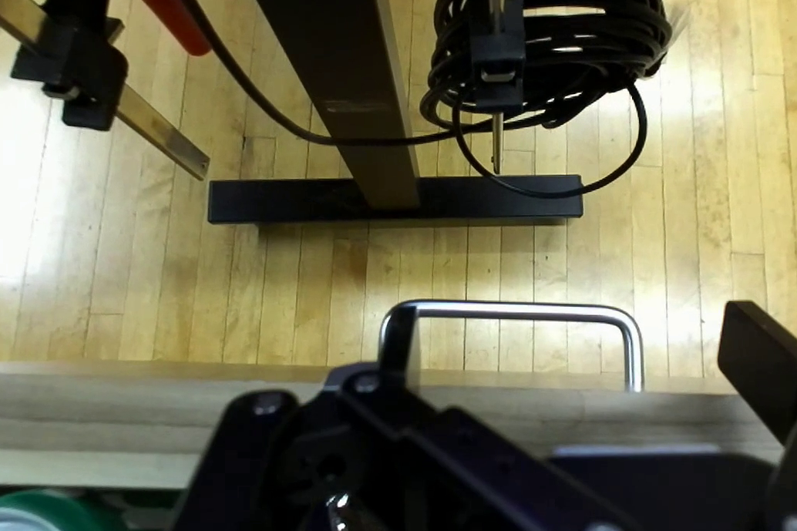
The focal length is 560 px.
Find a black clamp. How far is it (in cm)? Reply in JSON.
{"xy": [74, 62], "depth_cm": 25.5}
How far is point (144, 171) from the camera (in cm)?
99.6
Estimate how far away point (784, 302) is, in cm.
97.9
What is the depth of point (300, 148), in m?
1.015
